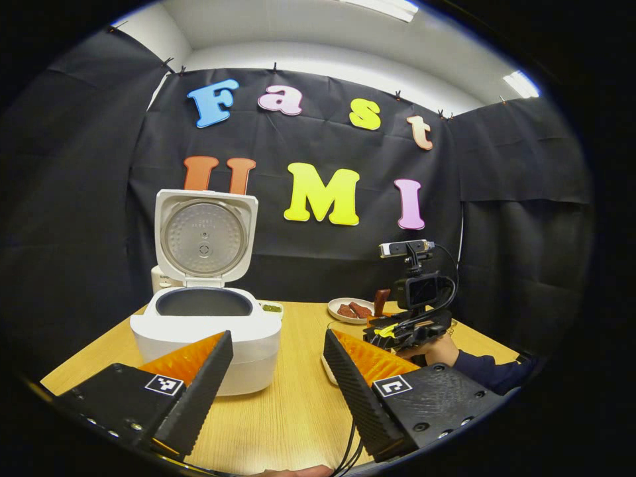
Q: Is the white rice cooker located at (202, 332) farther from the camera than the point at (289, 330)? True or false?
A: false
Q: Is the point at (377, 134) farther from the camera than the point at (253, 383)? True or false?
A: true
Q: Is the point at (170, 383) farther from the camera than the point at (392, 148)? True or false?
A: false
